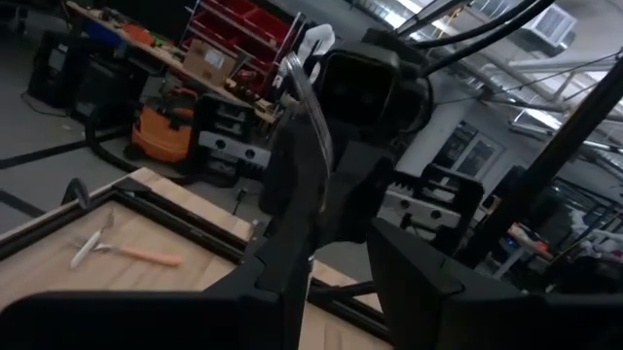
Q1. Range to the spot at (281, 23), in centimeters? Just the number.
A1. 371.1

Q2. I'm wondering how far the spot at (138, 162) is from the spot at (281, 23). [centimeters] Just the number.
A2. 233.8

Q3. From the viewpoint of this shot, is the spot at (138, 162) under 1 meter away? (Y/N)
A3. N

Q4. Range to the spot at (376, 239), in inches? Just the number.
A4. 3.7

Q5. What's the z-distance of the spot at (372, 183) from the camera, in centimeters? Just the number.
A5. 18.5

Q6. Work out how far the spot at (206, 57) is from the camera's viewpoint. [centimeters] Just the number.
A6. 257.5

